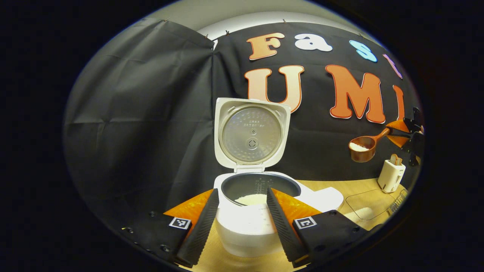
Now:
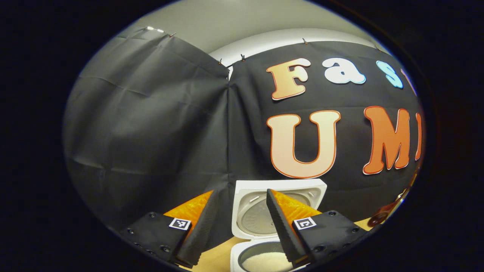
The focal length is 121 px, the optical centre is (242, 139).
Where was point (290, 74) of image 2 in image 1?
[265, 43]
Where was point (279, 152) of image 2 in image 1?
[254, 95]
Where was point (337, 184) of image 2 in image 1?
[308, 124]
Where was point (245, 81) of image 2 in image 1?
[228, 49]
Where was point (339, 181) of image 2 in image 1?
[309, 121]
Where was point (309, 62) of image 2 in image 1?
[283, 35]
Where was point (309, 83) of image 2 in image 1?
[280, 49]
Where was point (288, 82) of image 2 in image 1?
[263, 48]
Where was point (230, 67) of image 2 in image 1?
[215, 40]
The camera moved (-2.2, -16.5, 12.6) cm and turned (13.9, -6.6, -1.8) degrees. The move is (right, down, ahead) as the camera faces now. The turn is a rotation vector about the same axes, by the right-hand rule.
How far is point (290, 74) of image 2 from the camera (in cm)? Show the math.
Same point in image 1: (265, 43)
Lens distortion: too large to triangulate
Depth by eye ≈ 57.2 cm
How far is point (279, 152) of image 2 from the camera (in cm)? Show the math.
Same point in image 1: (254, 95)
Lens distortion: too large to triangulate
Depth by eye ≈ 54.4 cm
